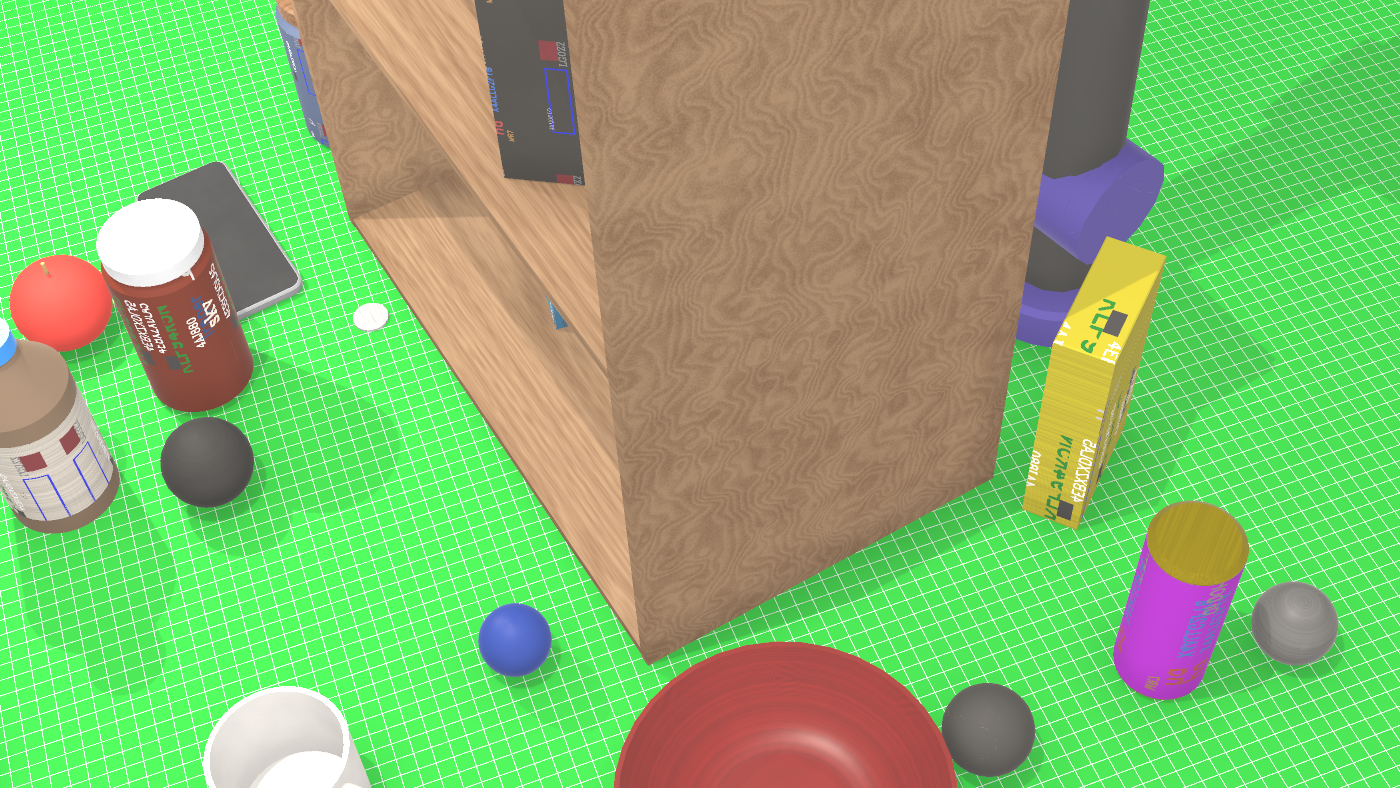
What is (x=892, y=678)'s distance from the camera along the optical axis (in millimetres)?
1040

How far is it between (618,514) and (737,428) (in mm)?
208

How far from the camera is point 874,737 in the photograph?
1046 mm

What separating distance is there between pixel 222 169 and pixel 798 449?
1.817ft

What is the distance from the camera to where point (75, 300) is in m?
1.217

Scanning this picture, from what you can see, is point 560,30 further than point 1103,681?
No

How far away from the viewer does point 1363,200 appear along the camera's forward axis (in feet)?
4.265

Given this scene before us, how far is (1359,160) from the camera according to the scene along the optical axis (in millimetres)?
1323

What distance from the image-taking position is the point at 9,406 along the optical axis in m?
1.078

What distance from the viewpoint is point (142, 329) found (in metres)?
1.149

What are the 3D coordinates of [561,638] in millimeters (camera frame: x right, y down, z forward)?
(-83, 146, 1108)

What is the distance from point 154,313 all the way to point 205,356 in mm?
54

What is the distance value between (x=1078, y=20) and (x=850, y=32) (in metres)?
0.282

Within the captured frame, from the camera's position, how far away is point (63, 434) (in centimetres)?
110.9

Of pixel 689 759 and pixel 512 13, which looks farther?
pixel 689 759

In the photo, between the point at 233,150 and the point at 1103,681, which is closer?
the point at 1103,681

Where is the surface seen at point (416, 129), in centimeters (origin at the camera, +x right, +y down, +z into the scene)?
(-19.6, -18.3, 128.4)
